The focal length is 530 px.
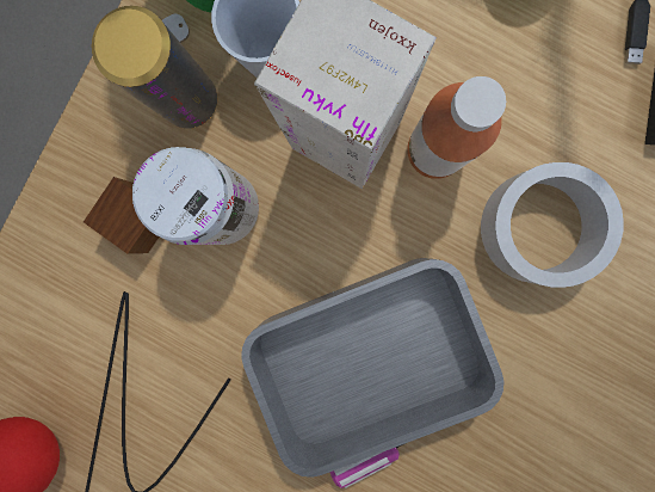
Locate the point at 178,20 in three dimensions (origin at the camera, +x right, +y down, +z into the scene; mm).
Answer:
(-134, -202, 478)

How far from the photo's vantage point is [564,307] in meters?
0.468

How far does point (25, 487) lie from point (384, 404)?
30.8 centimetres

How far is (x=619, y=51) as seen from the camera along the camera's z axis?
0.466 metres

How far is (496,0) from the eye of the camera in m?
0.470

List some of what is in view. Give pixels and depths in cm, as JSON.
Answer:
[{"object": "bin", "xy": [371, 367], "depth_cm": 47.1}, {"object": "box", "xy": [343, 78], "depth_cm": 28.2}, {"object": "can", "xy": [153, 66], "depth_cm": 34.6}, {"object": "USB stick", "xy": [637, 31], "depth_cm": 45.5}]

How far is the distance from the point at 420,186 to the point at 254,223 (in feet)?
0.496

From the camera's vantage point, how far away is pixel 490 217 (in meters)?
0.438

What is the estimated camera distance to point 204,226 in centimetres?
35.1

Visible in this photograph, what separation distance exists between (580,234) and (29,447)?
0.503 m

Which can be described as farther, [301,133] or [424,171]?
[424,171]

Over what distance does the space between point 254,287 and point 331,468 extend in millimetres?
167

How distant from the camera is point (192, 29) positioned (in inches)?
18.92

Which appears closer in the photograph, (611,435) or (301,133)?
(301,133)

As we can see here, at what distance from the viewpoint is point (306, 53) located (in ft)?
0.929

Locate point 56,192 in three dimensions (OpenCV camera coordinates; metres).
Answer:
(-0.250, -0.049, 0.486)

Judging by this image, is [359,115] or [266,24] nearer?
[359,115]

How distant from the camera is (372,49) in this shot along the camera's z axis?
0.282 metres
